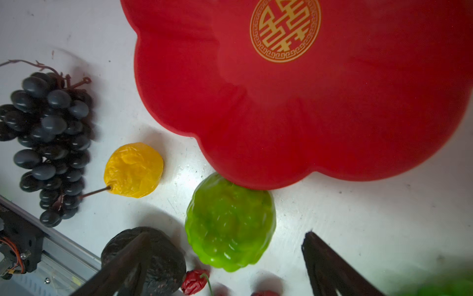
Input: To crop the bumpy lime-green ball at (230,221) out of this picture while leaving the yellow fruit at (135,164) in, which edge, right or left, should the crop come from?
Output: Right.
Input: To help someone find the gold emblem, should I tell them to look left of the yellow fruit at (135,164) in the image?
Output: No.
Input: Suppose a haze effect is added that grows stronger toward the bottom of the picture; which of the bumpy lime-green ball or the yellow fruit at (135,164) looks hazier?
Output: The bumpy lime-green ball.
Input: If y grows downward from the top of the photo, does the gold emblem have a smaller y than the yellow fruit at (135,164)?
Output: Yes.
